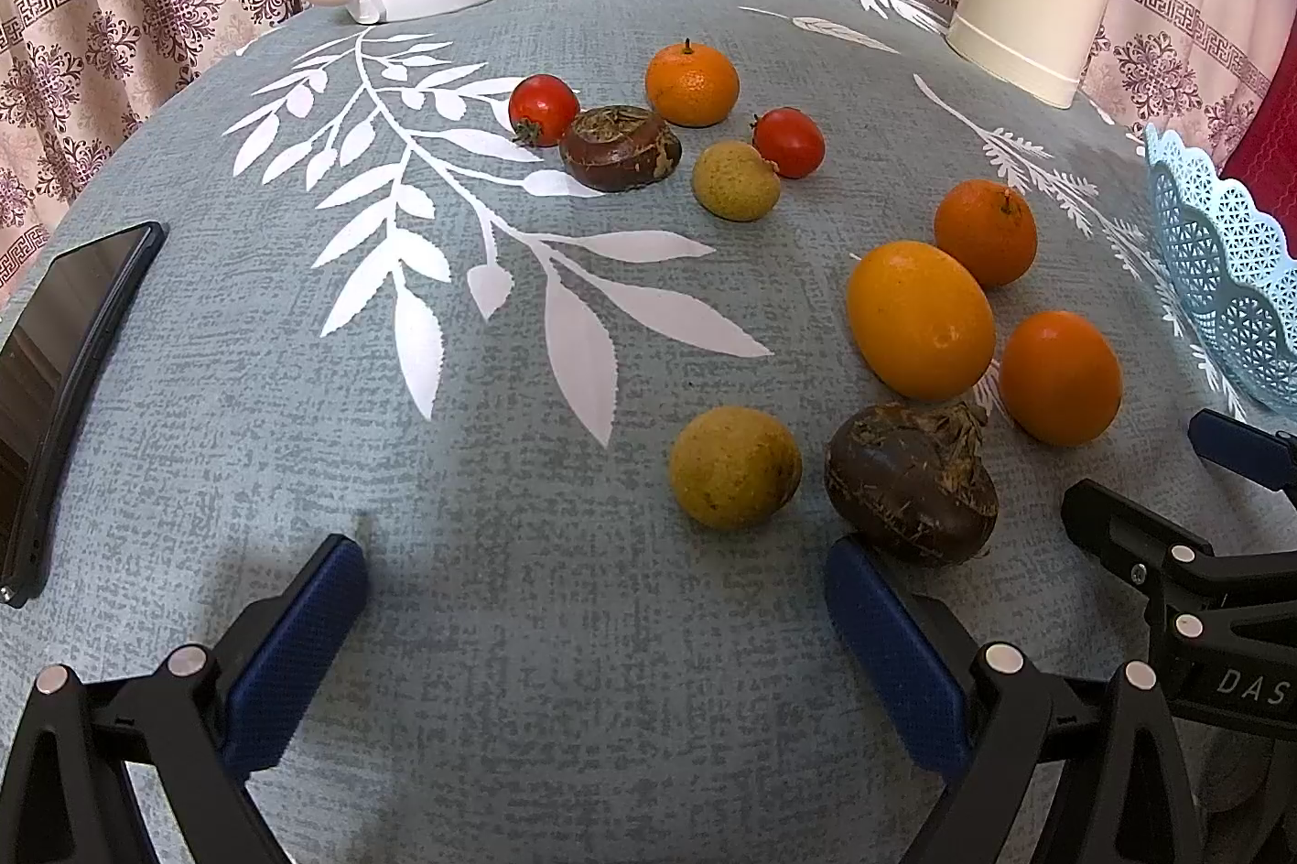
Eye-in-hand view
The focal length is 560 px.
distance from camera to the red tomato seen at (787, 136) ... 18.4 centimeters
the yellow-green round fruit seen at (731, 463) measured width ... 2.7 centimeters
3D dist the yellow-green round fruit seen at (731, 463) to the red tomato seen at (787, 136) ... 14.0 centimeters
